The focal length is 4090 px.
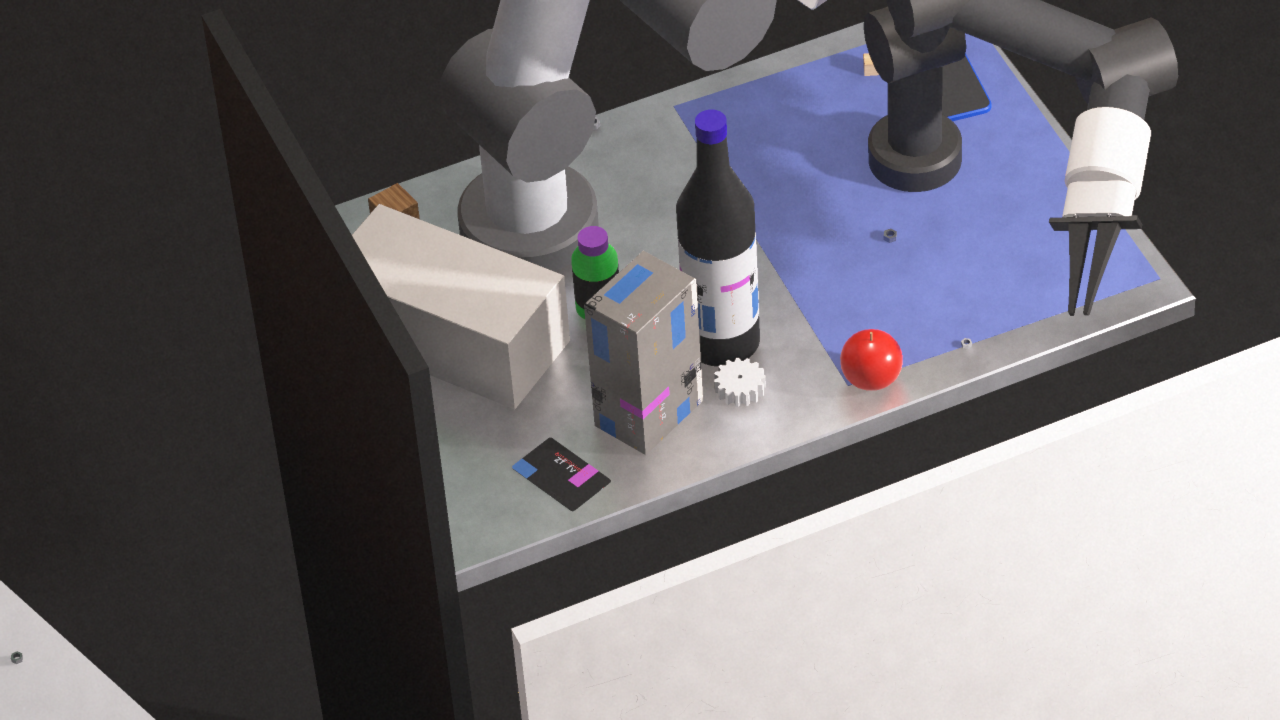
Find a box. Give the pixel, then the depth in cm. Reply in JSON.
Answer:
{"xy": [468, 304], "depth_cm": 400.9}

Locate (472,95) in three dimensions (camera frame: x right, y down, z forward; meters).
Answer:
(-0.166, -0.262, 4.051)

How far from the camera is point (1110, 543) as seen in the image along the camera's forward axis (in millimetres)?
3890

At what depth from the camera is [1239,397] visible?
3.820 m

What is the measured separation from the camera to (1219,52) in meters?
5.598

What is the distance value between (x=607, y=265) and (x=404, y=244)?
0.666 feet

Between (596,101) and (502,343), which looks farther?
(596,101)

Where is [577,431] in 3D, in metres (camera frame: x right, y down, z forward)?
(-0.061, 0.070, 4.015)

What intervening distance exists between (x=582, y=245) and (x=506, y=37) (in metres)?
0.220

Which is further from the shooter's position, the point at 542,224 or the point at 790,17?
the point at 790,17

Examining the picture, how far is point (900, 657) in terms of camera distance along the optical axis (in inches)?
152.33

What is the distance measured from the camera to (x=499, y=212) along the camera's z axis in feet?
13.612

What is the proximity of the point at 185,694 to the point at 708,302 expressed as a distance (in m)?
1.196

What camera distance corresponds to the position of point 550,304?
4026 millimetres

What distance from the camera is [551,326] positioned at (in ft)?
13.276

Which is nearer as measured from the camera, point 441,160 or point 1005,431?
point 1005,431

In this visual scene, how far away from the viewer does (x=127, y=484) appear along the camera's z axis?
5156 millimetres

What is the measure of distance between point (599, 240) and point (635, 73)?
1.598 m
